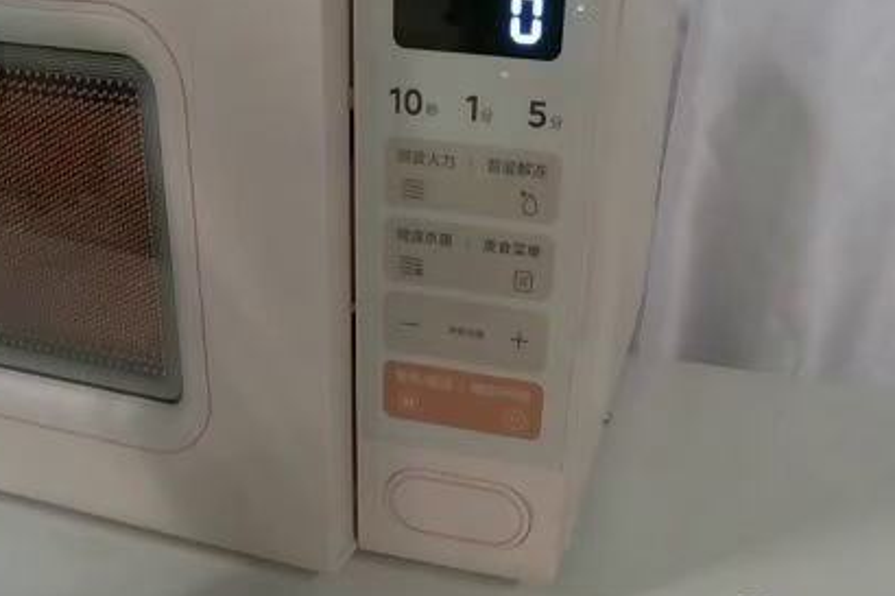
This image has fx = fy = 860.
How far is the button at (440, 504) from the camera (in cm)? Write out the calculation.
True size ≈ 5.8 cm
Edges: (384, 493), (532, 523)
Size in pixels = √((532 - 384)² + (523 - 493)²) = 151 px
Depth = focal length × true size / size in pixels = 860 × 5.8 / 151 = 33.0 cm
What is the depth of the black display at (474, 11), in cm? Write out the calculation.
True size ≈ 5.0 cm
Edges: (395, 6), (561, 18)
Size in pixels = √((561 - 395)² + (18 - 6)²) = 166 px
Depth = focal length × true size / size in pixels = 860 × 5.0 / 166 = 25.9 cm
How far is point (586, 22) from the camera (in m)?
0.250
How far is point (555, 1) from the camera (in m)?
0.249
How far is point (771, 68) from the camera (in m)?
0.569
